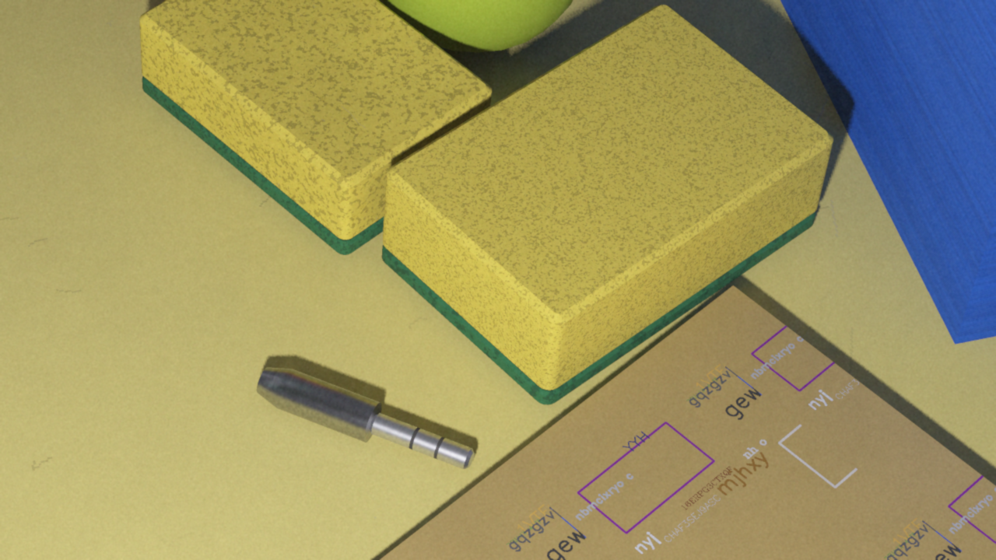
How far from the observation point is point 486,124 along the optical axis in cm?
78.8

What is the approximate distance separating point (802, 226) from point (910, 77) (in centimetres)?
5.7

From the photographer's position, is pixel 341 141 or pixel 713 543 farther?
pixel 341 141

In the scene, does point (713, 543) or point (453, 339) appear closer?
point (713, 543)

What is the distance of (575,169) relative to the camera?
77.9 cm

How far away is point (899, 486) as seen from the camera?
752mm

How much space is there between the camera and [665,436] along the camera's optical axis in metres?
0.76

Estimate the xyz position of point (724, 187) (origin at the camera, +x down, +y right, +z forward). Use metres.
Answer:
(-0.027, 0.065, 0.779)

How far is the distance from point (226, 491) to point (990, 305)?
22.8 cm

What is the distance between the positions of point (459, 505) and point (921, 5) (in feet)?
0.65

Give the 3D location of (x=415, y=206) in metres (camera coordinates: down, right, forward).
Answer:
(-0.021, -0.024, 0.770)

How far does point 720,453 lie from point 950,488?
0.07 meters

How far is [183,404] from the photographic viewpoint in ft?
2.51

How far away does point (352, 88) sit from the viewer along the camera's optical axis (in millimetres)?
803

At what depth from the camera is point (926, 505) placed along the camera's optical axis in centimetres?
74.8

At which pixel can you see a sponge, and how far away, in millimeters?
[603, 201], 772 millimeters

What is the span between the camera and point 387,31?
0.82m
